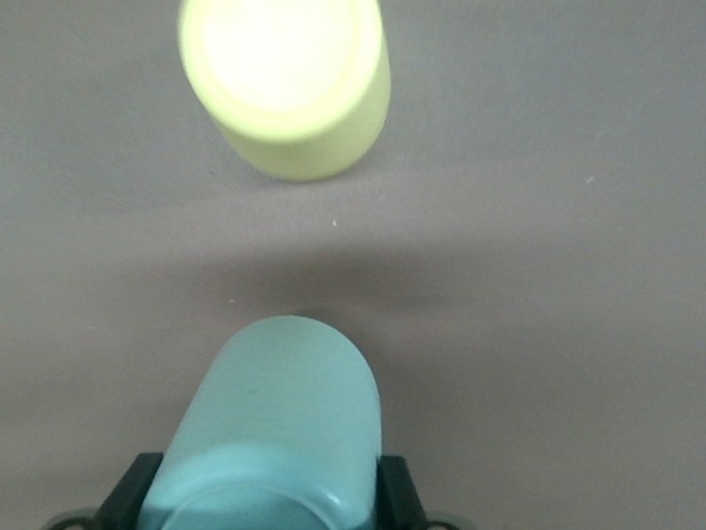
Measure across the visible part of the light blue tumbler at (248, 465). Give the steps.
True span: about 5.4 cm
Endpoints: (162, 465), (375, 465)
Span in pixels = 375 - 162 = 213 px
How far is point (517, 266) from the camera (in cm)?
23.1
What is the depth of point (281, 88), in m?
0.14
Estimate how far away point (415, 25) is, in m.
0.22
